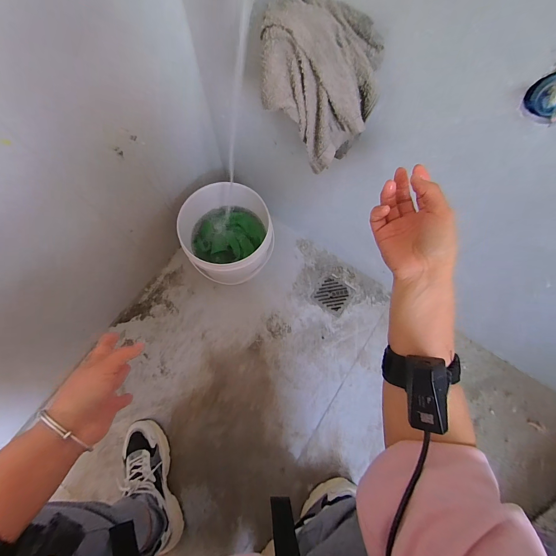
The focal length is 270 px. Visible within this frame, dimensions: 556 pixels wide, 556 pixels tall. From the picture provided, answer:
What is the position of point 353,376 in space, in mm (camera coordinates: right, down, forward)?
(191, 250, 696)

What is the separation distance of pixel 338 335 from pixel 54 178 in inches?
26.58

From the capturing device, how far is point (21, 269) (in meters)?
0.432

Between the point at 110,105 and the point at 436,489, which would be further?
the point at 110,105

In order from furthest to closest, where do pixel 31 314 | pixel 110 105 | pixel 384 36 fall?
pixel 31 314
pixel 110 105
pixel 384 36

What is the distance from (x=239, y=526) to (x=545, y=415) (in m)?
0.771

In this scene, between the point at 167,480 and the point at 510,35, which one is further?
the point at 167,480

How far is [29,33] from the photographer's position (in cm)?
30.3

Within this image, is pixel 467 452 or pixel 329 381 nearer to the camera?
pixel 467 452

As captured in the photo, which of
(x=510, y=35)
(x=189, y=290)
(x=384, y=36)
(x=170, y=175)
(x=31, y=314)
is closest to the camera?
(x=510, y=35)

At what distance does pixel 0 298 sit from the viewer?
42.8 centimetres

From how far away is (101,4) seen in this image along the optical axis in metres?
0.337

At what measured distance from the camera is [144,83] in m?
0.436

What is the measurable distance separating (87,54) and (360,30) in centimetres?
35.0

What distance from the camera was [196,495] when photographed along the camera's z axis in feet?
2.009

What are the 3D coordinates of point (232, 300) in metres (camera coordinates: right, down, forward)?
(-0.129, 0.063, 0.755)

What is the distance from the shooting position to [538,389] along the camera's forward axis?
68.7 centimetres

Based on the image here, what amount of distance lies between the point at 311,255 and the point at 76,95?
0.606m

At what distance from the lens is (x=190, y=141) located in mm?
602

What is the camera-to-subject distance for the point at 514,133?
1.058ft

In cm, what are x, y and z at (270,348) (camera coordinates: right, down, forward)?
(-2.0, 18.7, 72.0)

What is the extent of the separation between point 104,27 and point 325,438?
85.4 centimetres

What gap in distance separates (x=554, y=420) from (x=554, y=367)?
48.7 centimetres
